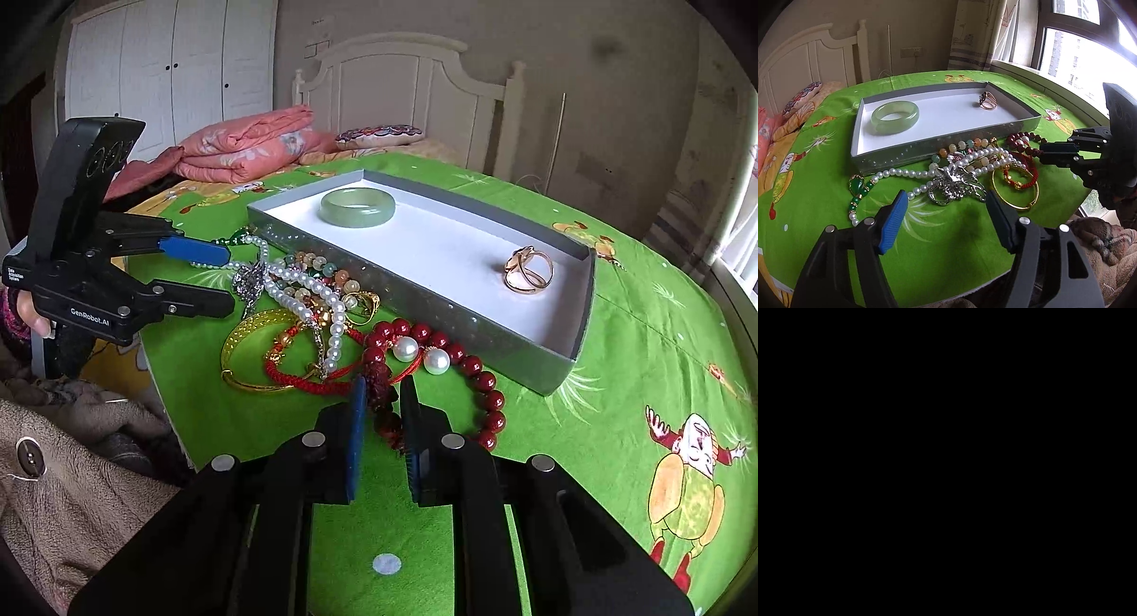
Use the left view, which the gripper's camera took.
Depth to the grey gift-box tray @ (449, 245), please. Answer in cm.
25.3 cm
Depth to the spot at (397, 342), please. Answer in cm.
15.3 cm
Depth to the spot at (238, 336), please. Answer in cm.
16.0 cm
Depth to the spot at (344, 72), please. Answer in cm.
123.7 cm
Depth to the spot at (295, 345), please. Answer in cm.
16.2 cm
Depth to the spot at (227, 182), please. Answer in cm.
98.1 cm
